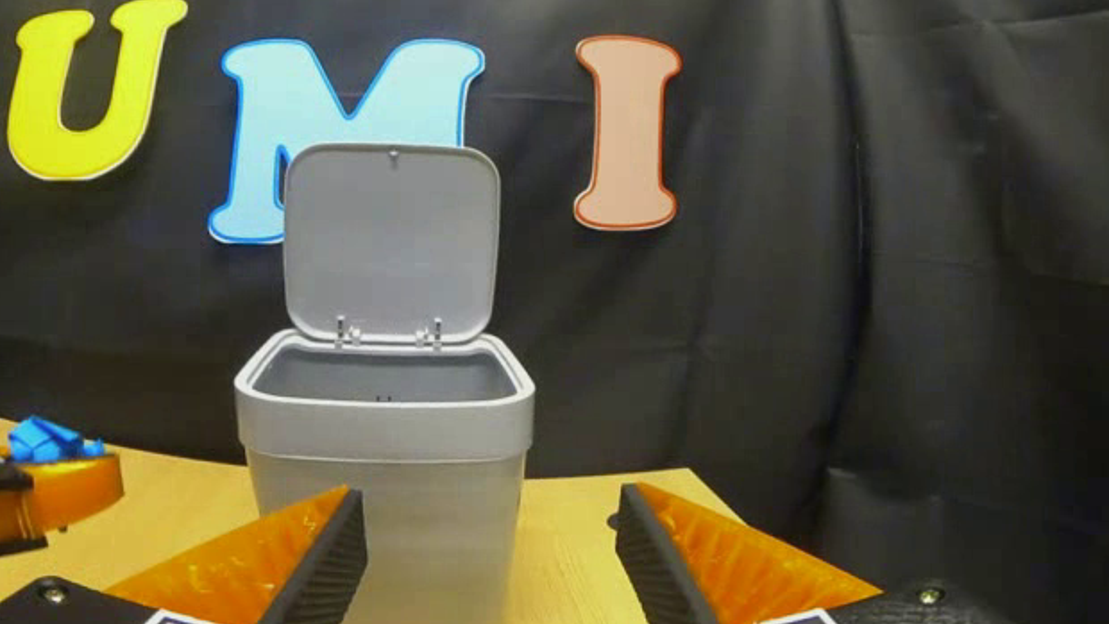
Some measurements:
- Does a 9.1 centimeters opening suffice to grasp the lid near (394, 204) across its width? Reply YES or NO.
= NO.
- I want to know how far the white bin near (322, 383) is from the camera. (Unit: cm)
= 49.9
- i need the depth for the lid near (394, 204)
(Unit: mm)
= 488
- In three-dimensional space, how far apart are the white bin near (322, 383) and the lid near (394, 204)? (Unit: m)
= 0.200
